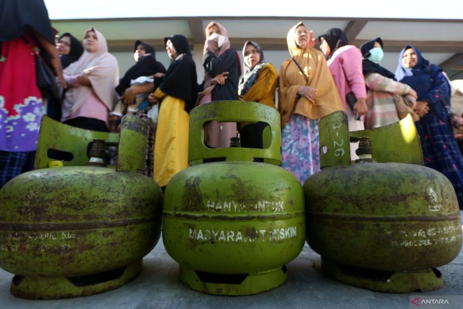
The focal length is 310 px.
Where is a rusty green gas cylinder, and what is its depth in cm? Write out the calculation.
Pixel: (233, 209)
Edge pixels: (232, 294), (236, 102)
Size in pixels = sqrt((236 - 232)**2 + (294 - 102)**2) = 192 px
Physical size ~ 35.0 cm
Distance from the camera = focal length * physical size / size in pixels = 310 * 35.0 / 192 = 56.5 cm
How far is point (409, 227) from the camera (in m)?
0.553
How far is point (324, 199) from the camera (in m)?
0.610
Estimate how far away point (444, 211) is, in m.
0.564
